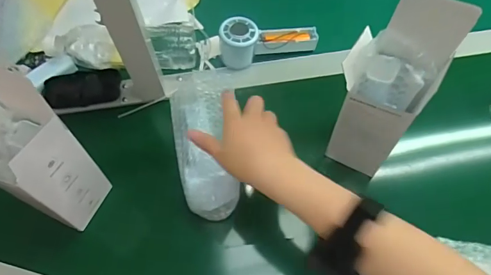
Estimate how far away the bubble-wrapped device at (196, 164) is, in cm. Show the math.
Edge pixels: (199, 70), (210, 220)
Real span ≈ 19.9 cm
Span in the image = √((210 - 199)² + (220 - 70)²) = 150 px
Focal length ≈ 390 px
Depth = focal length · real span / span in the image = 390 · 19.9 / 150 = 51.7 cm
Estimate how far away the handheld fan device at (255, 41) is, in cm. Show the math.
Edge pixels: (218, 43), (317, 43)
Real span ≈ 15.2 cm
Span in the image = 317 - 218 = 99 px
Depth = focal length · real span / span in the image = 390 · 15.2 / 99 = 59.9 cm
